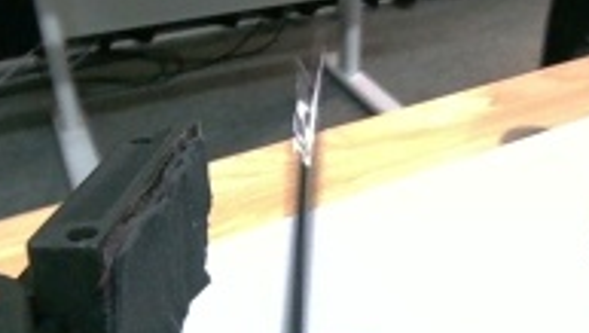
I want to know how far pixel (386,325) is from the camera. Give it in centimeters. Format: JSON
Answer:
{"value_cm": 26.4}
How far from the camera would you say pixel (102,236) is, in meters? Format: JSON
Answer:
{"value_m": 0.071}
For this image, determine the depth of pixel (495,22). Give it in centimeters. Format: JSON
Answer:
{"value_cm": 221.7}
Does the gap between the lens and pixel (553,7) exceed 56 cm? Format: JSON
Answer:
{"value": true}
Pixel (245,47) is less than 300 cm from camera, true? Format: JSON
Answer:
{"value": true}
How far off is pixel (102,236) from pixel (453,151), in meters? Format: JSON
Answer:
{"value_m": 0.360}
